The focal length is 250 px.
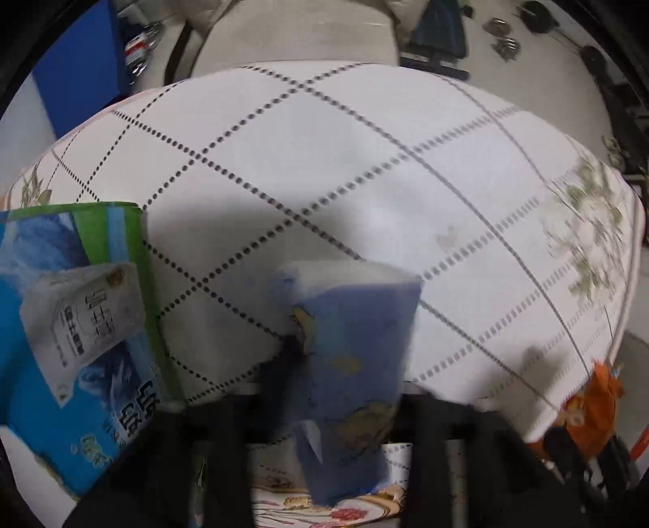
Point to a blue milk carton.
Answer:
(81, 366)

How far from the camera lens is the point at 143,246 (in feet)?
0.37

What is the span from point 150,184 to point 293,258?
94 millimetres

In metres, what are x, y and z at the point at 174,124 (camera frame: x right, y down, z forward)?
(-0.084, -0.082, 0.099)

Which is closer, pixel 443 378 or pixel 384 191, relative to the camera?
pixel 384 191

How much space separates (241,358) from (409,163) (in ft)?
0.44

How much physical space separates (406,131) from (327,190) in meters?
0.05

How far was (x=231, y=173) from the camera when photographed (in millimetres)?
107

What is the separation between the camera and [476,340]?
0.12 m

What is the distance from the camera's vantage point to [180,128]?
10.0 cm

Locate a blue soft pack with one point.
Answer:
[349, 366]

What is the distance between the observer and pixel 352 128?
10.1cm

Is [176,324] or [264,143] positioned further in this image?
[176,324]

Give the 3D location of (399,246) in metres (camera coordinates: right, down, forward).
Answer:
(0.035, -0.013, 0.113)

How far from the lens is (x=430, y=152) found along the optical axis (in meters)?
0.10

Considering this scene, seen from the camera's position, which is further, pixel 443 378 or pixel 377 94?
pixel 443 378

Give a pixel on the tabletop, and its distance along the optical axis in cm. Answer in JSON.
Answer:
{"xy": [365, 171], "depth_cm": 10.6}

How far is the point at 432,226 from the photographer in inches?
4.34

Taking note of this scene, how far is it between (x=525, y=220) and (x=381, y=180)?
0.299 ft

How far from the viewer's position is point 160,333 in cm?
12.5
